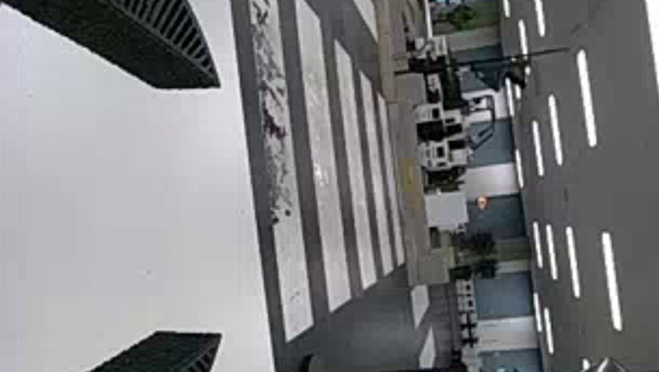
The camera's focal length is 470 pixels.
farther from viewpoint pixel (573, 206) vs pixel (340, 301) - Pixel (573, 206).
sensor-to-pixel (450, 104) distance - 32 ft.
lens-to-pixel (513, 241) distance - 43 ft.
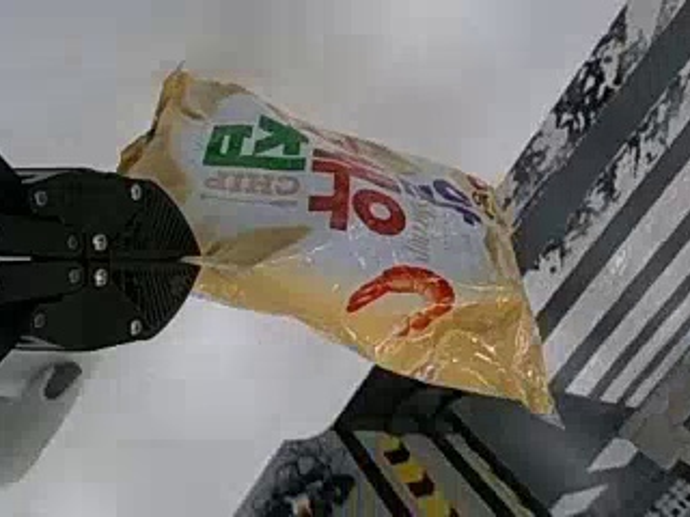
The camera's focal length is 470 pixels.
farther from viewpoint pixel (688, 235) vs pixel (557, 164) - Pixel (688, 235).
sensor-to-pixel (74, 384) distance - 1 ft.
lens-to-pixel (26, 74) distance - 1 ft.
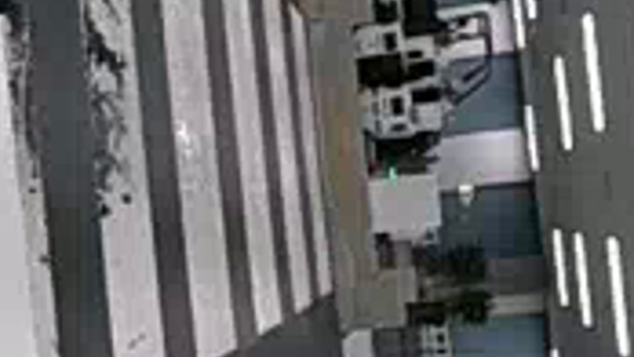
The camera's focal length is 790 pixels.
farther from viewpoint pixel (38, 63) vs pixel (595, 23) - Pixel (595, 23).
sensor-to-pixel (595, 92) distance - 28 ft.
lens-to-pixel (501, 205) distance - 46 ft.
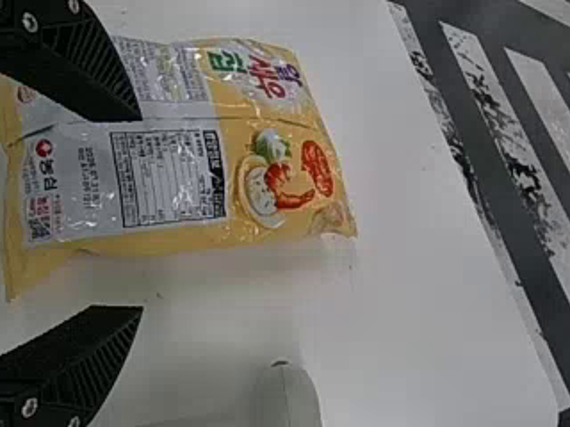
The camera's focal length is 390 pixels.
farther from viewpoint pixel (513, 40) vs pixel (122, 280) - Pixel (513, 40).
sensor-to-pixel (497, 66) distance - 9 ft.
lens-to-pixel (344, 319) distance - 1 ft.
